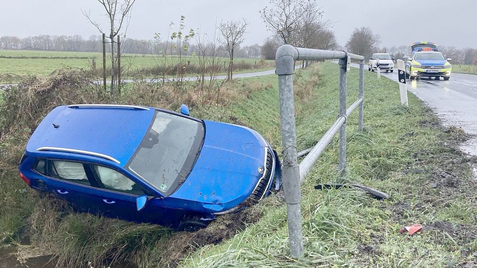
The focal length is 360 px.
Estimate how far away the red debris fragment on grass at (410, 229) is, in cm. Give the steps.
Edges: (399, 231), (421, 225)
Real span ≈ 16.1 cm
Span in pixels = √((421 − 399)² + (231 − 225)²) = 23 px
Depth = focal length × real span ÷ span in pixels = 360 × 16.1 ÷ 23 = 252.0 cm
